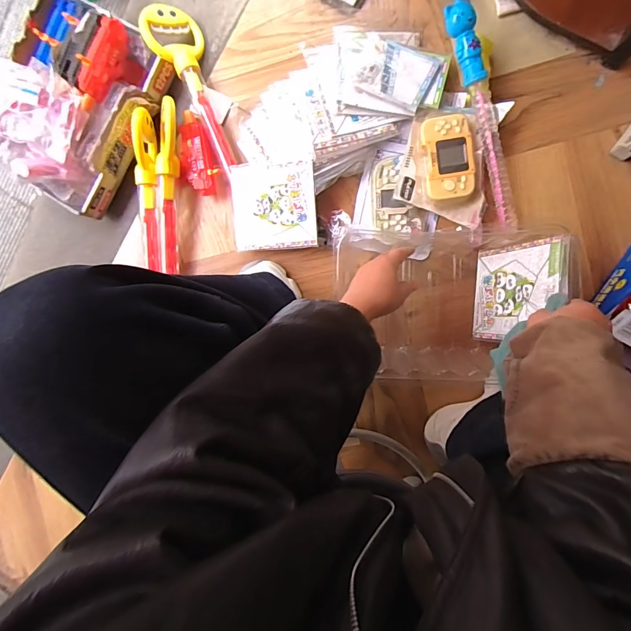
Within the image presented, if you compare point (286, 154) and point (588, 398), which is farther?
point (286, 154)

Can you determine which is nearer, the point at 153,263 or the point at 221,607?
the point at 221,607

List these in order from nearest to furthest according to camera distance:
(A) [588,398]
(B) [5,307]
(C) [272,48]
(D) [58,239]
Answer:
1. (B) [5,307]
2. (A) [588,398]
3. (C) [272,48]
4. (D) [58,239]

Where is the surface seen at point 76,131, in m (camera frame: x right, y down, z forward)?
(-0.411, -0.315, 0.639)

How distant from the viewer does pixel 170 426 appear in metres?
0.251

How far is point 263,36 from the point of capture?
2.124 feet

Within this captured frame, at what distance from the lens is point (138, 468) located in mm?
241

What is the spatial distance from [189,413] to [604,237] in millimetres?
666

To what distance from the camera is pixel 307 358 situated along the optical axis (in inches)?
12.44

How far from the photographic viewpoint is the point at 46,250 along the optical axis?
0.787 metres

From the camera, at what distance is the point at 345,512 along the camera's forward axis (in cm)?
24.9

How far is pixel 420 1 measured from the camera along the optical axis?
60.7 cm

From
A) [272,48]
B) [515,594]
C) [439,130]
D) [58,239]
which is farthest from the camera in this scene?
[58,239]

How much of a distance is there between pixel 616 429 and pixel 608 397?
0.028 meters

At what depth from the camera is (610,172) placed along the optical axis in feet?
1.919

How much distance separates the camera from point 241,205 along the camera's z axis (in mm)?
647

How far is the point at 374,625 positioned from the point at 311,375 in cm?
16.9

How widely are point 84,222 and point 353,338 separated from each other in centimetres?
63.6

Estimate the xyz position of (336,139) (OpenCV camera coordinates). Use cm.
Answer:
(3.4, -28.5, 60.2)

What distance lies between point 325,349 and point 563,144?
54.8 centimetres

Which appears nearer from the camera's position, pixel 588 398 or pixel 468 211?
pixel 588 398

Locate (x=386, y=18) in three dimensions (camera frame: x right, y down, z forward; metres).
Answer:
(0.117, -0.489, 0.612)

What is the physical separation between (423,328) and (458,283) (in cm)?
9.5
